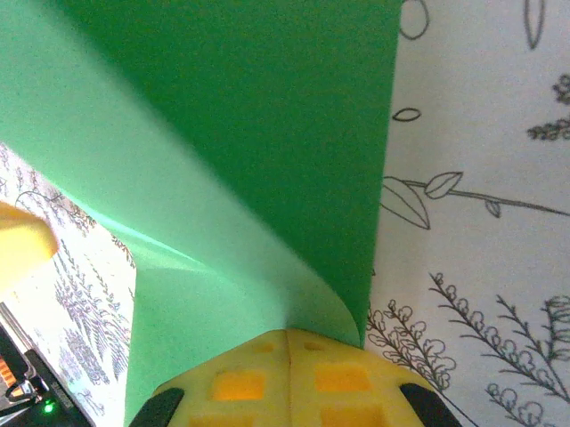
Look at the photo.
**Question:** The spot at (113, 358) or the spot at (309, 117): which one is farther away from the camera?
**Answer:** spot at (113, 358)

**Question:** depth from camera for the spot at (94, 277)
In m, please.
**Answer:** 0.180

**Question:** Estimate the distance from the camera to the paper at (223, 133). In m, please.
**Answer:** 0.074

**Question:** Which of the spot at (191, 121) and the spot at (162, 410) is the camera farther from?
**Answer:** spot at (191, 121)

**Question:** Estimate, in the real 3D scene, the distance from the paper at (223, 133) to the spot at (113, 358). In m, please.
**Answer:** 0.200

